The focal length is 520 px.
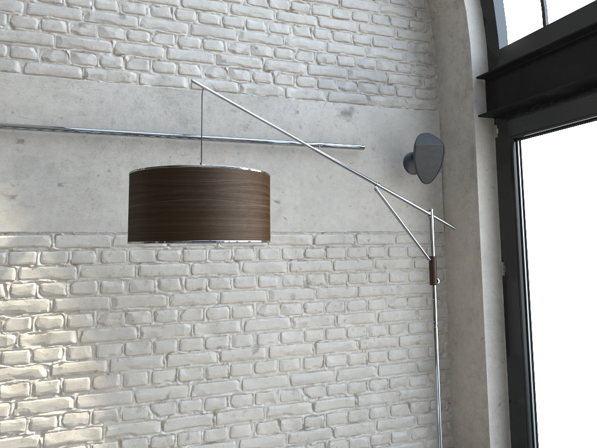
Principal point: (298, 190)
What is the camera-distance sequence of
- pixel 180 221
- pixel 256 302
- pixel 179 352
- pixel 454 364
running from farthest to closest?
pixel 454 364 > pixel 256 302 > pixel 179 352 > pixel 180 221

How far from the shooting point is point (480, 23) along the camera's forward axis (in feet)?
10.3

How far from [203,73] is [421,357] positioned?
6.98 feet

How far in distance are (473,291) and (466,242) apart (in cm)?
29

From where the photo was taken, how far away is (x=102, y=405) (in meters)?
2.53

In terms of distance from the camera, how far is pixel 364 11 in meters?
3.27

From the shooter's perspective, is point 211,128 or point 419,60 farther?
point 419,60

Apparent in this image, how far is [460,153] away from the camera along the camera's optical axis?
3163mm

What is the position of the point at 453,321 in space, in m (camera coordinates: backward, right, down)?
(-3.19, 0.96, 0.81)

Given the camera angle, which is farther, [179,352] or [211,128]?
[211,128]

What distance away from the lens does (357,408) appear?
298cm

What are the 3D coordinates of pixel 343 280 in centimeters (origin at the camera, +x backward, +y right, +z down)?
(-303, 26, 53)

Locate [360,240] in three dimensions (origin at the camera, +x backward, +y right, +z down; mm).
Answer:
(-3089, 368, 300)

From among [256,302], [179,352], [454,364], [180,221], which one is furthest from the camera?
[454,364]

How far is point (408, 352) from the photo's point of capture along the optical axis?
3.13 metres

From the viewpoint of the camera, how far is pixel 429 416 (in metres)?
3.13

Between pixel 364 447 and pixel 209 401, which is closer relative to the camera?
pixel 209 401

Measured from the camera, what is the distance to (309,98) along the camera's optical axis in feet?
10.1

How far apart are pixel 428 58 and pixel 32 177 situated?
246 centimetres

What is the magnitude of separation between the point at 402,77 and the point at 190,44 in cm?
134

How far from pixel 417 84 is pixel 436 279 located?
1293 millimetres

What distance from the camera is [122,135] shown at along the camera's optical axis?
2643 millimetres

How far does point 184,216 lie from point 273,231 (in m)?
1.16
